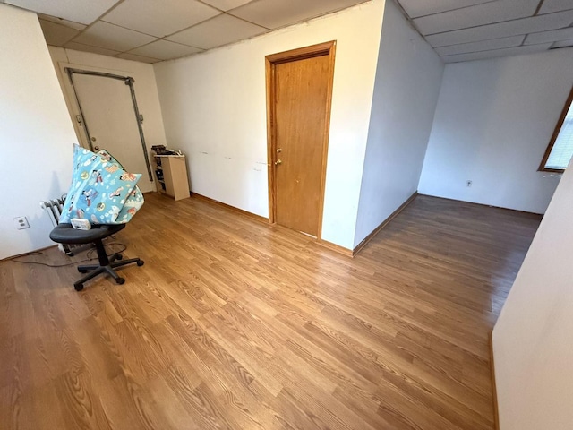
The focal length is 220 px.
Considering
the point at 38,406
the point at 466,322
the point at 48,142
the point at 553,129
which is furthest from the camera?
the point at 553,129

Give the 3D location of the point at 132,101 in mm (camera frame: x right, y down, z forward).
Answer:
(-2796, -2063, 4082)

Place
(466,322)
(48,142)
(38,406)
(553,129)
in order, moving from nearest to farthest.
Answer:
(38,406), (466,322), (48,142), (553,129)

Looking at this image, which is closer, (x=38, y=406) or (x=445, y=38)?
(x=38, y=406)

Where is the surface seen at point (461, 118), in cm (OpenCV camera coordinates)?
(319, -176, 409)

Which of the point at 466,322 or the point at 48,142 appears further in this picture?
the point at 48,142

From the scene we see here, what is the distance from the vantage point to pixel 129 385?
1.30 m

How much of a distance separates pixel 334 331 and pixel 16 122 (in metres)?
3.60

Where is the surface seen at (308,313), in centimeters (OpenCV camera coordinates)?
(18, 80, 182)

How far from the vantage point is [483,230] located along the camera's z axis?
3.29 metres

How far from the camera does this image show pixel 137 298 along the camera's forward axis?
6.33 ft

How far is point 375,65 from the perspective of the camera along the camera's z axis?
191 cm

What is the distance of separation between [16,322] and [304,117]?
122 inches

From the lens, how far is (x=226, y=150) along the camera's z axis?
3588 mm

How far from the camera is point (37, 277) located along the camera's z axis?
219 centimetres

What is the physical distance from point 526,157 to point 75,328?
616cm

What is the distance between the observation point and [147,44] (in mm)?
3072

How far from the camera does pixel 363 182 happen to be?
91.9 inches

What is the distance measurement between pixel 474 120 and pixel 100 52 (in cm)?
630

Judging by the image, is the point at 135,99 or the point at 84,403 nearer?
the point at 84,403

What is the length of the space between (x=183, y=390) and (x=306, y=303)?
103 centimetres

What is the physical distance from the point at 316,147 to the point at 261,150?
2.82ft

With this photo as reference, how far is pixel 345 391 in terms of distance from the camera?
1288mm
